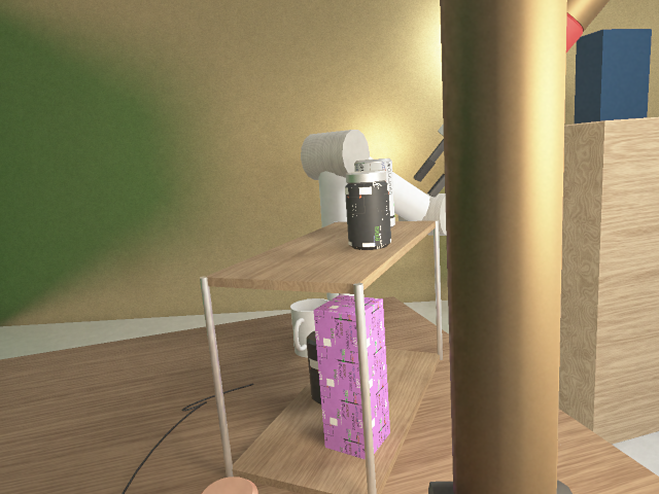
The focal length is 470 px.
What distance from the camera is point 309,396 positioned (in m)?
0.80

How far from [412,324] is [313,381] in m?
0.42

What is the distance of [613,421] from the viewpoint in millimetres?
1649

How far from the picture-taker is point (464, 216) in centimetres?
24.2

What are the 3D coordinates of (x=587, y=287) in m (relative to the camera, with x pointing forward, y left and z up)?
(1.577, -0.867, -0.137)

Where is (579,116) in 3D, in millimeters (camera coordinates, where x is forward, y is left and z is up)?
(2425, -1290, 673)

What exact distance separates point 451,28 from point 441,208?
3.030ft

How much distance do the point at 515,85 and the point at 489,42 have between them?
2.3cm

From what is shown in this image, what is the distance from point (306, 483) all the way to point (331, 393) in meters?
0.11

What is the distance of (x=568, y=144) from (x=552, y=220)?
1.55m

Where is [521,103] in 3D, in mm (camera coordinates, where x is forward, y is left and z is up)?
(218, -89, 67)

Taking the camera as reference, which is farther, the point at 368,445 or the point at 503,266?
the point at 368,445

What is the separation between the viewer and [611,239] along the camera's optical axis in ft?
4.96

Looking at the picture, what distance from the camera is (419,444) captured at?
0.67m

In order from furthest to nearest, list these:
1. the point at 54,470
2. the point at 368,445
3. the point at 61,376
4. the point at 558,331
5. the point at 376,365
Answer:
the point at 61,376, the point at 54,470, the point at 376,365, the point at 368,445, the point at 558,331

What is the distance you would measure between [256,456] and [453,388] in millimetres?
463

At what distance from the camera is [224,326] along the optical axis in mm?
1209

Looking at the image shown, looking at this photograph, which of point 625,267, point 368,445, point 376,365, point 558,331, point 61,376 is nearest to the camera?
point 558,331

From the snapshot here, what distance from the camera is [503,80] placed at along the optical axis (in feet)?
0.71

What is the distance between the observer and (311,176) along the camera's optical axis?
105.0 centimetres

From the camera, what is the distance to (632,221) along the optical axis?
1.52m

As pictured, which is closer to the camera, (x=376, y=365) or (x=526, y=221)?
(x=526, y=221)
